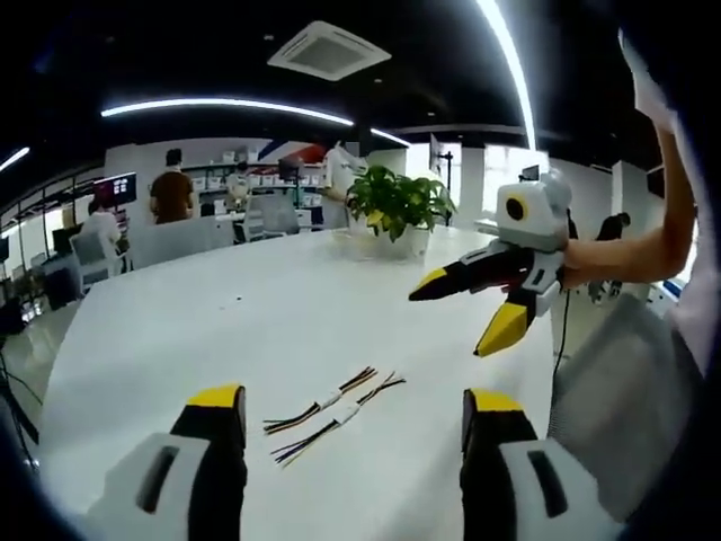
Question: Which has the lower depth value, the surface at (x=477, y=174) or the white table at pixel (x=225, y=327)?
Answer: white table at pixel (x=225, y=327)

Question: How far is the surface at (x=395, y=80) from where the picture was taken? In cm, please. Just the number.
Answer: 271.0

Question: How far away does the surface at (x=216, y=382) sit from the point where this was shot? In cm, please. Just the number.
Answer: 24.4

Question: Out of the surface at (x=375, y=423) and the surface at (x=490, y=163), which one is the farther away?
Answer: surface at (x=490, y=163)

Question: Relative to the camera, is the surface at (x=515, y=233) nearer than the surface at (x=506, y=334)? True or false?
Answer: false

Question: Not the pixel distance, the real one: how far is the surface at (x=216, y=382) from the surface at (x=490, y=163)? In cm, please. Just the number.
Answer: 559.4

